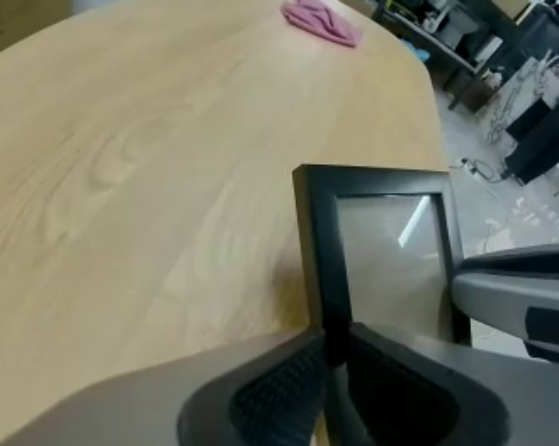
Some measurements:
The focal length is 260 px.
Can you tell me whether the spot at pixel [220, 334] or the spot at pixel [243, 65] is closer to the camera?
spot at pixel [220, 334]
What's the z-distance of the spot at pixel [274, 319] from the camera (m)? No need to be exact.
0.14
Along the viewing direction, how far away is the spot at pixel [299, 323] (m)? No need to be exact.
0.14
So how far away from us is the spot at pixel [537, 116] in this picture (m)? No need to be exact.
1.31
